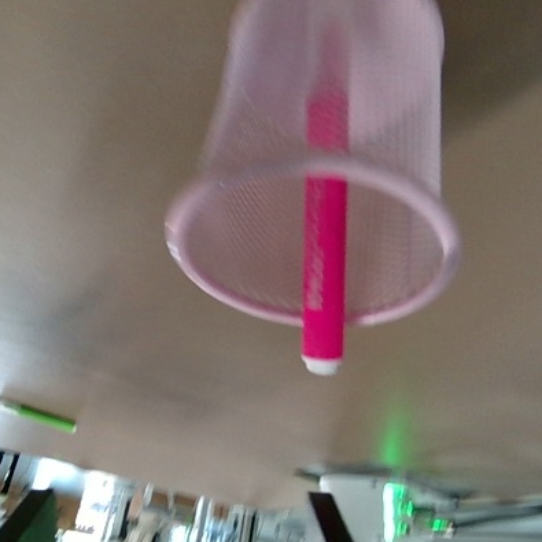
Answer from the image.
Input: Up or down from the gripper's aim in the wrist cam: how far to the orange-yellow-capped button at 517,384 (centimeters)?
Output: not visible
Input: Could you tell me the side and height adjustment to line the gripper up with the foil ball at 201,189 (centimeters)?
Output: no foil ball in this image
